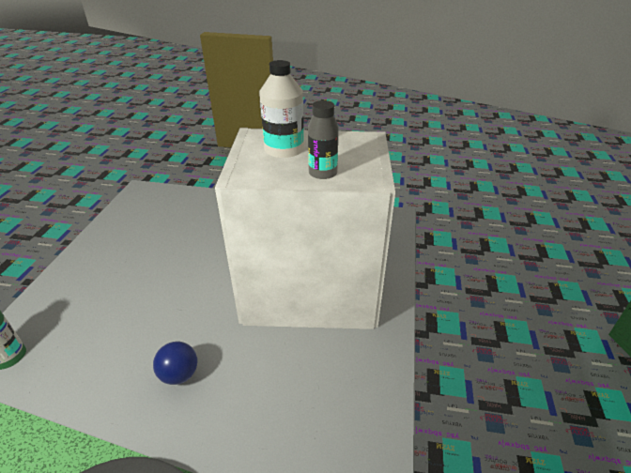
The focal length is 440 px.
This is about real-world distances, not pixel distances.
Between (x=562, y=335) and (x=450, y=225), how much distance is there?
0.733m

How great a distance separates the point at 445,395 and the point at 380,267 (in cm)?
93.4

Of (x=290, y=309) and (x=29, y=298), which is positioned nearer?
(x=290, y=309)

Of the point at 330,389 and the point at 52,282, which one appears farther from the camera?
the point at 52,282

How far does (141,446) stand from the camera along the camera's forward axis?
63.4 cm

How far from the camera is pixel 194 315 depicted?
82.2 centimetres

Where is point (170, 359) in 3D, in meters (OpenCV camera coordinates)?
(-0.220, 0.187, 0.672)

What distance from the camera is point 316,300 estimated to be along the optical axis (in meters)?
0.752

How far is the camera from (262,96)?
0.640m

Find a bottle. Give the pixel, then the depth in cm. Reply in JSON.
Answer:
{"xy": [323, 141], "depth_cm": 60.0}

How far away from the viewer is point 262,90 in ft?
2.112

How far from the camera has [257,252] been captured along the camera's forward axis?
68.9 centimetres

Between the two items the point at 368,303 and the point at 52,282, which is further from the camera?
the point at 52,282

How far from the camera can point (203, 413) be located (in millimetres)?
671

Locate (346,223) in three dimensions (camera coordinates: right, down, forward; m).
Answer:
(0.047, -0.019, 0.645)

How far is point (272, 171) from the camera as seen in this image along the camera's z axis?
656 mm

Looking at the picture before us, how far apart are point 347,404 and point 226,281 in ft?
1.171

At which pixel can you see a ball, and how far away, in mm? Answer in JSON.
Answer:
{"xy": [175, 362], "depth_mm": 672}

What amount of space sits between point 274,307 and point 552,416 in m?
1.119
